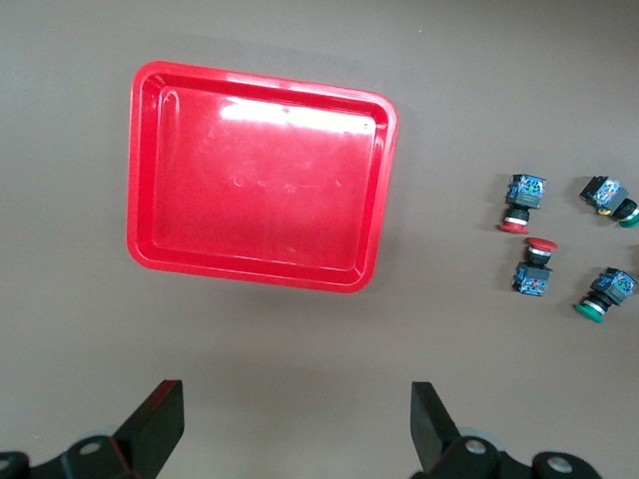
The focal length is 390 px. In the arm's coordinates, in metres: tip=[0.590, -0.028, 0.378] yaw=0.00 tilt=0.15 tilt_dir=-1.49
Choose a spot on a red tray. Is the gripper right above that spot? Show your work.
Red tray: at (261, 174)
Going straight down, the gripper lands at: (311, 223)
Offset right in the picture ≈ -0.066 m
Offset up in the picture ≈ 0.069 m
Picture right, in the arm's axes = (cos(yaw), sin(yaw)) = (cos(0.00), sin(0.00)) = (1.000, 0.000)
Picture up, in the arm's axes = (-sin(yaw), cos(yaw)) = (0.000, 1.000)
Move = offset right × picture right + offset up × picture up = -0.066 × (1.000, 0.000) + 0.069 × (0.000, 1.000) = (-0.066, 0.069) m
Target = tip + move = (0.590, -0.028) + (-0.066, 0.069) = (0.524, 0.041) m
Distance to move = √((-0.066)² + 0.069²) = 0.095 m
Lined up (within 0.02 m)? 0.095 ≥ 0.02, so no
